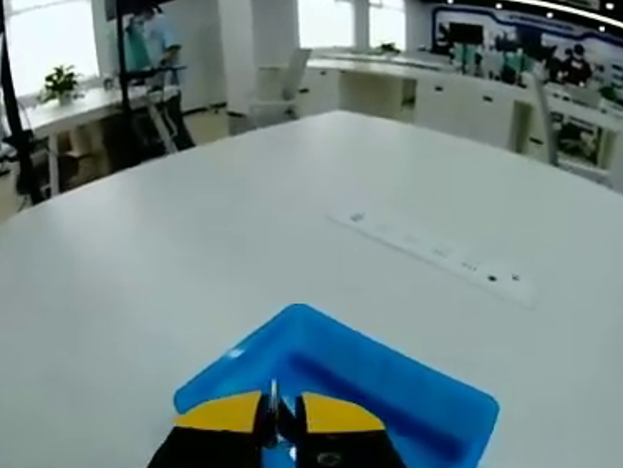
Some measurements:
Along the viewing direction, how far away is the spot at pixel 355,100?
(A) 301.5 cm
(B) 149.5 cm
A

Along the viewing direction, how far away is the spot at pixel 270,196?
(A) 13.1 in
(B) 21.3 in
B

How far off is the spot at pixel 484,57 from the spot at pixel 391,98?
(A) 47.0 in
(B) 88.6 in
B

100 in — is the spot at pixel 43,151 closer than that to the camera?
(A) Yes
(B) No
A

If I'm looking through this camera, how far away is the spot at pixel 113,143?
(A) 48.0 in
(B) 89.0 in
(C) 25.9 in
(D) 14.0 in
B

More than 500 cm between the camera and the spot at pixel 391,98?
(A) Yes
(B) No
B

